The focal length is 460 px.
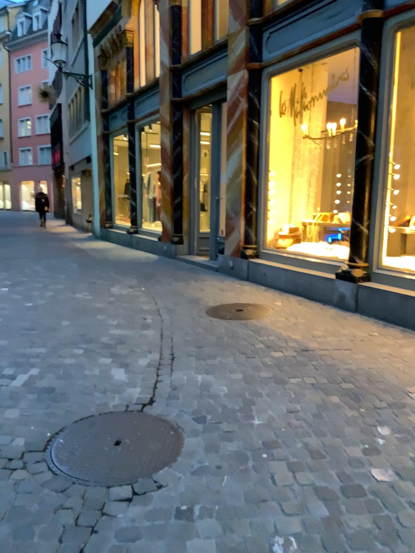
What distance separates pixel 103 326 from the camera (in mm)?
4426

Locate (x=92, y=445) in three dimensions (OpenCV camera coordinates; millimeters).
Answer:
(-605, 930, 2461)

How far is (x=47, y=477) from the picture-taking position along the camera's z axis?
2178mm

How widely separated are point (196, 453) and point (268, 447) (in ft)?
1.23

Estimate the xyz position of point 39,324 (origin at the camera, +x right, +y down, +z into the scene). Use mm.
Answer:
(-1611, 515, 4438)

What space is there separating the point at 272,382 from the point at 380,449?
37.6 inches

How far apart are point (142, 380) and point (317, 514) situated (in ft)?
5.45

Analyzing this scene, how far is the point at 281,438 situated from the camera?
249 cm

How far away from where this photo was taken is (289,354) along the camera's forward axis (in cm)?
373

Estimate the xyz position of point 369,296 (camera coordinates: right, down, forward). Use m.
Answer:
(1.69, 0.26, 4.79)

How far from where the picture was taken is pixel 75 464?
2.29 metres

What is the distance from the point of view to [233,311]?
492 centimetres

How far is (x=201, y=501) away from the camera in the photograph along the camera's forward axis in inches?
78.8

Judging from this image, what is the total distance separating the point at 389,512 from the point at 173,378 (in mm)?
1733

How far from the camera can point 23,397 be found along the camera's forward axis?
2.95 metres

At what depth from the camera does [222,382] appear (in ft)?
10.6

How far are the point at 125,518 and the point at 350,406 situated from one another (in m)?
1.54

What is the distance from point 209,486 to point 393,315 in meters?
3.05
